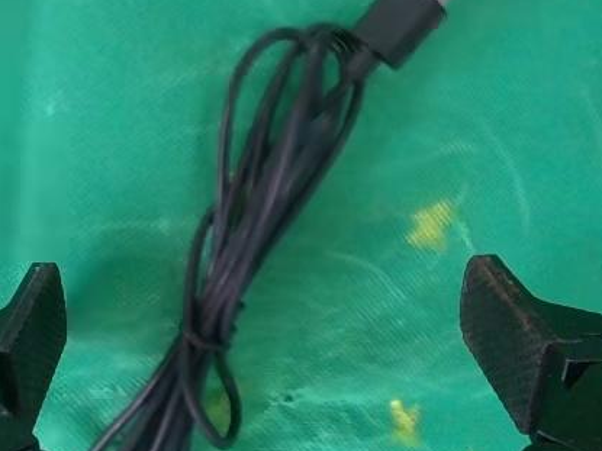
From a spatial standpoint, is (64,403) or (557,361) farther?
(64,403)

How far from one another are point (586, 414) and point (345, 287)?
0.088 meters

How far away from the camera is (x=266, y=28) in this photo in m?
0.165

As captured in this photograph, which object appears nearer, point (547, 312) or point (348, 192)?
point (547, 312)

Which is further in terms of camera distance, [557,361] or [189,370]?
[189,370]

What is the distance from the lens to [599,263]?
0.679ft

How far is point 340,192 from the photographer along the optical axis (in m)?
0.177

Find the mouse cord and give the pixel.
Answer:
(256, 224)

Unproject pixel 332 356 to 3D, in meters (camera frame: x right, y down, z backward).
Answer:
(0.009, 0.037, -0.182)

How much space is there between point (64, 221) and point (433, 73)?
4.22 inches

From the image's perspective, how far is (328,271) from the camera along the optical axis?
179 mm

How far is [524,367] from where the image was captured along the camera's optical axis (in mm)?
126

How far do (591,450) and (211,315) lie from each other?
95 millimetres

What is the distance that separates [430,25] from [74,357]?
0.125 meters

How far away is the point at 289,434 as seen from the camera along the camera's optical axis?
0.594 feet

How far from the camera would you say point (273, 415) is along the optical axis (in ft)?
0.587

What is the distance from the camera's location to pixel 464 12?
0.597 ft

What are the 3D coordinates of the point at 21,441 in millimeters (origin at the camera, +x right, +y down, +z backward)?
(-39, 30, -83)
